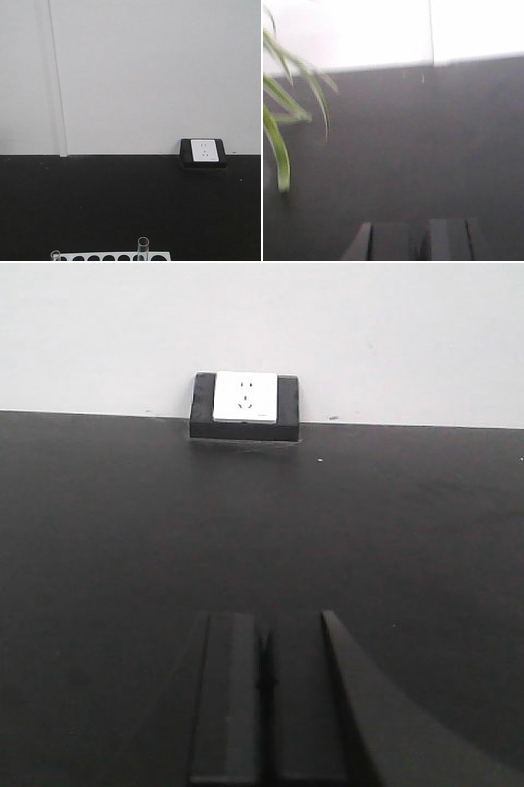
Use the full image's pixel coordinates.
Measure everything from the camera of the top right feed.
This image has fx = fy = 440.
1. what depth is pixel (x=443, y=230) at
4.2 inches
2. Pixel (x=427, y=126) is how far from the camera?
22.0 inches
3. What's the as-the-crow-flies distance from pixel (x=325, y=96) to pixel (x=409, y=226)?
14.2 inches
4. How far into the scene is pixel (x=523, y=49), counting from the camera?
31.1 inches
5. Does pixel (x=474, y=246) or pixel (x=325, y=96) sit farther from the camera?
Pixel (x=325, y=96)
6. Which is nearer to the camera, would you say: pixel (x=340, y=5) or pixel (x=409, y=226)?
Pixel (x=409, y=226)
